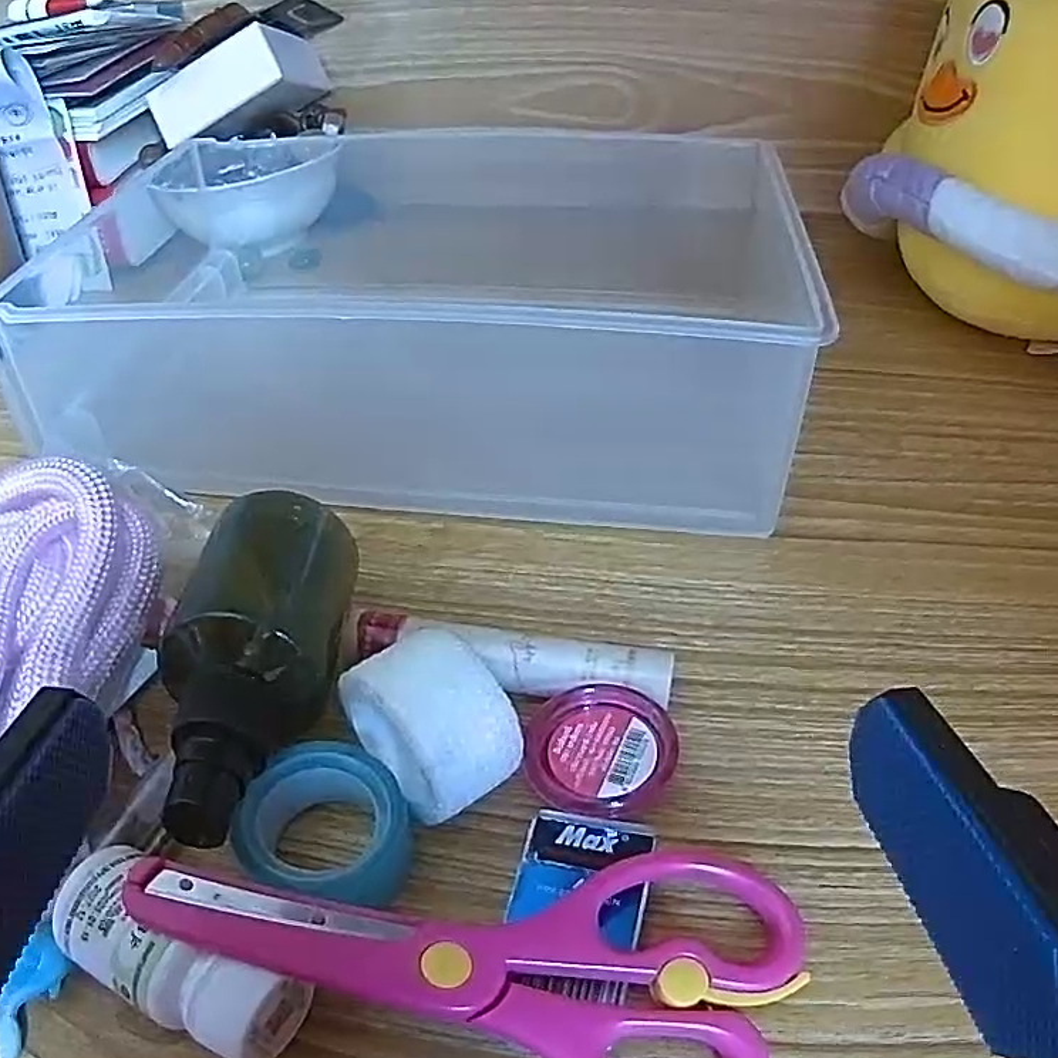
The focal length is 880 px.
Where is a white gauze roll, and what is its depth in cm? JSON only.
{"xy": [420, 700], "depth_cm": 17.4}
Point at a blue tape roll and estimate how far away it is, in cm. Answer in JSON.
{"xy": [309, 777], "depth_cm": 18.3}
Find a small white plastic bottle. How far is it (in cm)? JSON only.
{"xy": [246, 1014], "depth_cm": 12.8}
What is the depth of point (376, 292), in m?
0.40
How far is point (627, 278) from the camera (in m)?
0.37
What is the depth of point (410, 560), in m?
0.26
